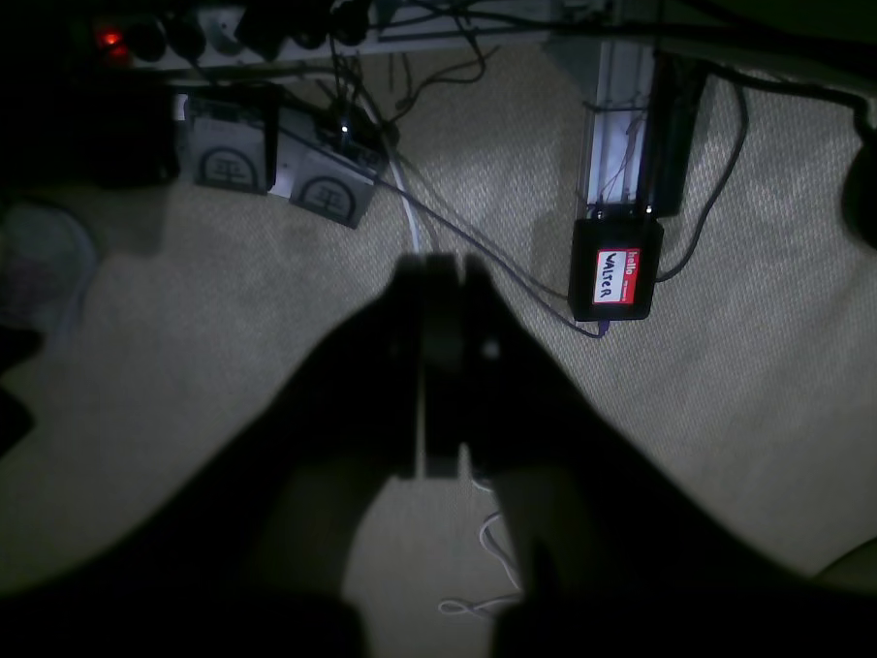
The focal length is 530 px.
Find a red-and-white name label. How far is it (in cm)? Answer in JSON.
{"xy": [614, 272], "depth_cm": 68.5}
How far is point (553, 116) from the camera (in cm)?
64.0
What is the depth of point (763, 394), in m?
0.847
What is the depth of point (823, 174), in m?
0.676
